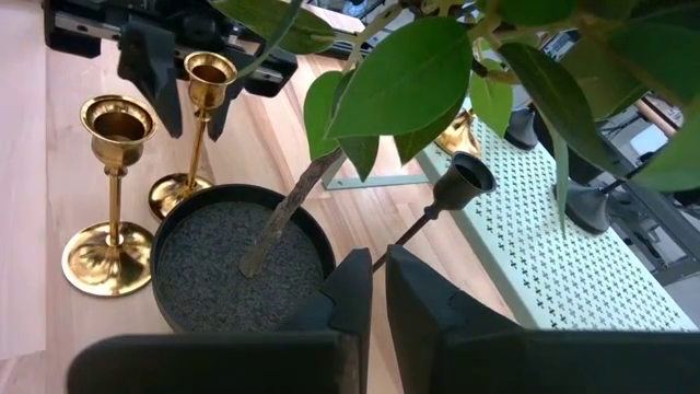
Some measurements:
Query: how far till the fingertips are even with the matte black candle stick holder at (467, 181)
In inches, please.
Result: Around 4.2 in to go.
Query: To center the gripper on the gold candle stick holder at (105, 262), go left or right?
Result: That's left.
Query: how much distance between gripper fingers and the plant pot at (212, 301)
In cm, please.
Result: The plant pot at (212, 301) is 15.2 cm away.
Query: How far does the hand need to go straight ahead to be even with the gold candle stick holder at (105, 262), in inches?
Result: Approx. 5.6 in.
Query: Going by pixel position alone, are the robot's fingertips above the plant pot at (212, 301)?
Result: Yes.
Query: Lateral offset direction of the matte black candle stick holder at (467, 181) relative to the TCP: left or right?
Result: I'm going with right.
